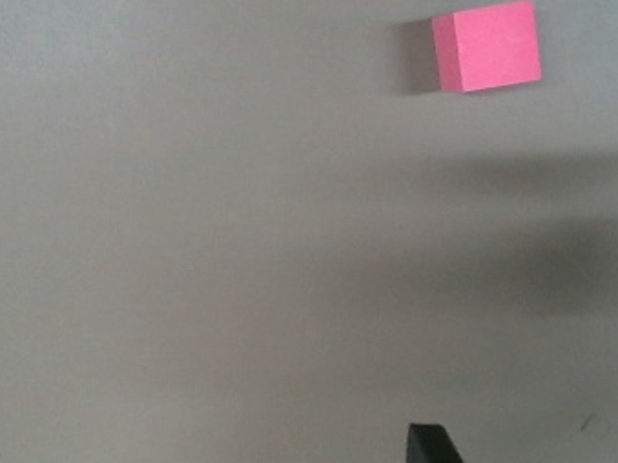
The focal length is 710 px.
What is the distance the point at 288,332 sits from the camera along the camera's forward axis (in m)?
0.626

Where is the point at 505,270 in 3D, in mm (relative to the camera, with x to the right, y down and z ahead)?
(169, 33, 631)

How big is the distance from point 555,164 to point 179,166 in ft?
1.037

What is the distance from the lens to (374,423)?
0.653 meters

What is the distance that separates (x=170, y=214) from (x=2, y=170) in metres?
0.146

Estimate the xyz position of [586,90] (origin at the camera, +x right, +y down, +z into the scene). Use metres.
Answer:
(0.228, -0.118, 0.601)

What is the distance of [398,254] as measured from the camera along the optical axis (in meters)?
0.619

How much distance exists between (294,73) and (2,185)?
263 millimetres

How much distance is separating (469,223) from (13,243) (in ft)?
1.281

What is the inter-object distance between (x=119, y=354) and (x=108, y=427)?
71mm

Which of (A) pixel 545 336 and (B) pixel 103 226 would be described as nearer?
(B) pixel 103 226

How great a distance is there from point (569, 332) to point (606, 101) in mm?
203

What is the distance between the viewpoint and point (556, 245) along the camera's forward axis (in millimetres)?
629

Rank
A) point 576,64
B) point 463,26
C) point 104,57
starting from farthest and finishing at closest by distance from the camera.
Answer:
point 576,64
point 104,57
point 463,26

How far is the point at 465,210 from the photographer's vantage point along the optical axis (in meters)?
0.615

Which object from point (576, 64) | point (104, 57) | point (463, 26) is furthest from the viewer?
point (576, 64)

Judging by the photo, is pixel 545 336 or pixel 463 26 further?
pixel 545 336

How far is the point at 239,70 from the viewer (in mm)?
572

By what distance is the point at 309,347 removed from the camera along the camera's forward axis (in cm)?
63.1

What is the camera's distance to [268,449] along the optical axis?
0.650 metres

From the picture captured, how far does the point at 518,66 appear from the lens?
0.533 meters

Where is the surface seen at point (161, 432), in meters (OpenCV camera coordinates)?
(-0.134, 0.182, 0.637)
